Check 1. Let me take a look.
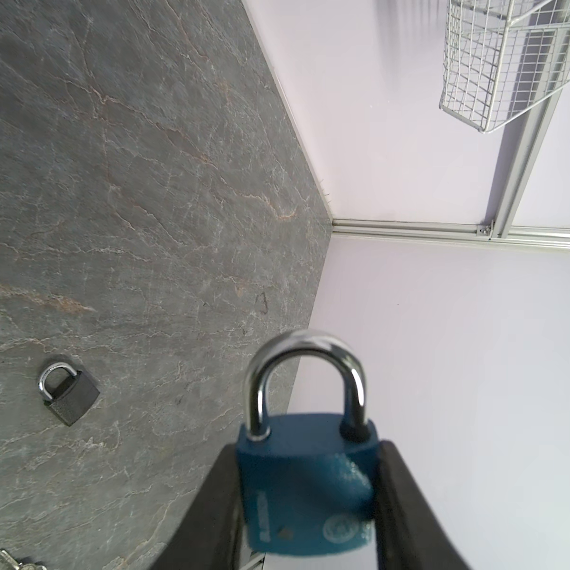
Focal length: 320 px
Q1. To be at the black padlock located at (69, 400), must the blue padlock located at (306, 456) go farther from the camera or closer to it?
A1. Farther

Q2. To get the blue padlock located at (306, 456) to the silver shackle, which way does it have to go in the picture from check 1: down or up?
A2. Up

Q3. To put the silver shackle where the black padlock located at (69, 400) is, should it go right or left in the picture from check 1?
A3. Left

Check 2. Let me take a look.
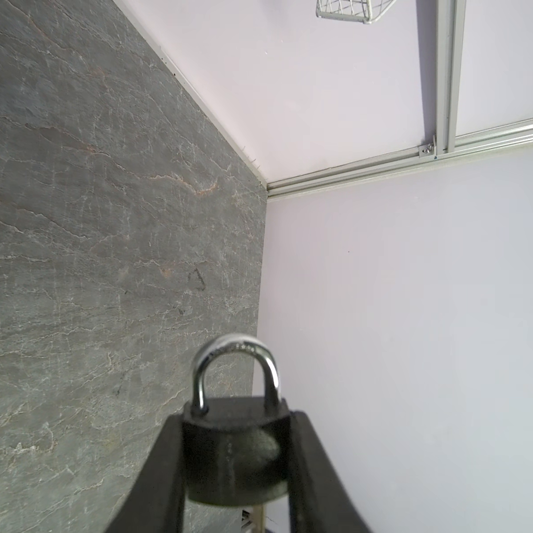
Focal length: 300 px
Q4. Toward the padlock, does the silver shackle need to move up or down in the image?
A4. Down

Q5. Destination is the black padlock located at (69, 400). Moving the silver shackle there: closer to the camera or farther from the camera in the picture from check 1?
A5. Farther

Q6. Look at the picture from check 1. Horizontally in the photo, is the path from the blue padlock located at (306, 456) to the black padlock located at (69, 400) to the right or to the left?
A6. Left

